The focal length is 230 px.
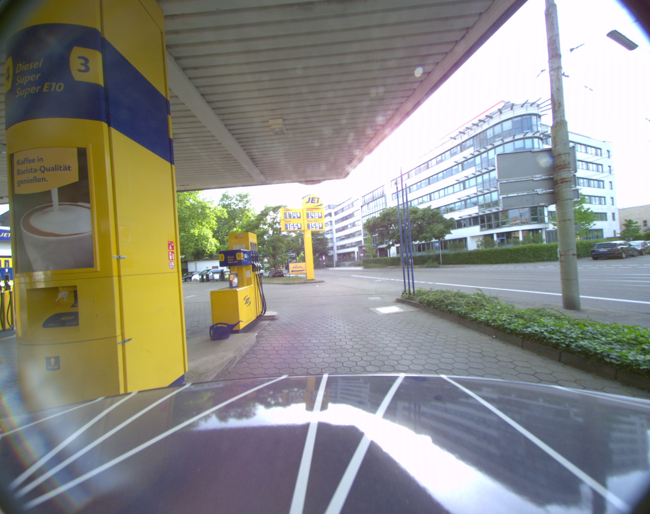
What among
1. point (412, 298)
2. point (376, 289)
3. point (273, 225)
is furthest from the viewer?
point (273, 225)

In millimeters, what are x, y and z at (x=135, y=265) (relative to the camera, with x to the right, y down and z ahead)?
(-1842, 61, 2198)

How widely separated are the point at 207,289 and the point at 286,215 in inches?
360

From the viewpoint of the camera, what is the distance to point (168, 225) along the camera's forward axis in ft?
8.70

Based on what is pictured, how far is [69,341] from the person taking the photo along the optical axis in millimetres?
1752

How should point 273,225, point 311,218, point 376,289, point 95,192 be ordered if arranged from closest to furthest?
point 95,192 → point 376,289 → point 311,218 → point 273,225

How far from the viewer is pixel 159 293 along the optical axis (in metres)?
2.49

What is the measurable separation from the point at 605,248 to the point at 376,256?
122 feet

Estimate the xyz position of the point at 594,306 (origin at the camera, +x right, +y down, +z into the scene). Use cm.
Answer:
(827, 145, 704)

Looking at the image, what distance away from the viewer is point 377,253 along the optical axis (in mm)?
56013

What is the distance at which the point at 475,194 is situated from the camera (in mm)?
35706

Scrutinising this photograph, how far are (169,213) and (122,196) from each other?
1.98ft

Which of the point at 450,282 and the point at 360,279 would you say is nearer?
the point at 450,282

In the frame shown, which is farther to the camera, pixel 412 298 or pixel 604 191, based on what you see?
pixel 604 191

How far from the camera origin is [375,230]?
3820 centimetres

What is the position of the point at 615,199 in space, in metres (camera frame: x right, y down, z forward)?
(57.92, -12.03, 45.78)

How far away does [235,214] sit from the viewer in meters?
60.2

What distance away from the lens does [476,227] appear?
3595 centimetres

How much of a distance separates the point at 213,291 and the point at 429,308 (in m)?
15.9

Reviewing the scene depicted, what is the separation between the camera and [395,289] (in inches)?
538

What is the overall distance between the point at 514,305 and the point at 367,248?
44.8 meters

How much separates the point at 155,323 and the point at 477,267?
28634 mm
